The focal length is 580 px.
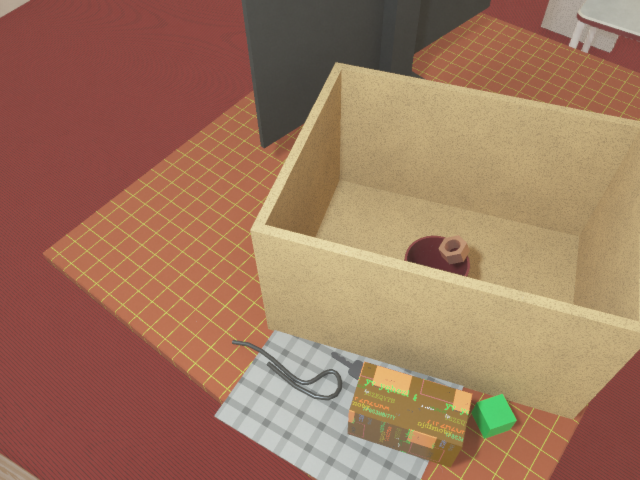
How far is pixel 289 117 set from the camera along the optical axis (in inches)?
34.42

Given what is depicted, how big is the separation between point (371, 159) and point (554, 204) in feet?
0.898

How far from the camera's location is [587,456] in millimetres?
1603

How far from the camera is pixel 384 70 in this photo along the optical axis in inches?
37.45

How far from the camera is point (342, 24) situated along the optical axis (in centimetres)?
83.1

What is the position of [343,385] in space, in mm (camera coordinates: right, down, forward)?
(30, 185, 741)

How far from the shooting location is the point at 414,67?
3.697 feet

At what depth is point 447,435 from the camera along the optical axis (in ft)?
2.041

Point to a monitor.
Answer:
(329, 36)

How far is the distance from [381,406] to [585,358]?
21.9 cm

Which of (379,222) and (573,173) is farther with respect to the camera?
(379,222)

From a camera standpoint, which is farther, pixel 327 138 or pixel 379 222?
pixel 379 222

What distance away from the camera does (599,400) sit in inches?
66.82

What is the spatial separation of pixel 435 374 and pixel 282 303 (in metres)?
0.214

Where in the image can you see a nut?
[451,245]

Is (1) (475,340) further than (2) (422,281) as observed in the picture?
Yes

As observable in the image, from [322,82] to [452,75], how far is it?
348mm

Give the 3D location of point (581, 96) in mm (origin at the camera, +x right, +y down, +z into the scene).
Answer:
(479, -263, 1069)

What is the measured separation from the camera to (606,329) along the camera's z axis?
1.809ft
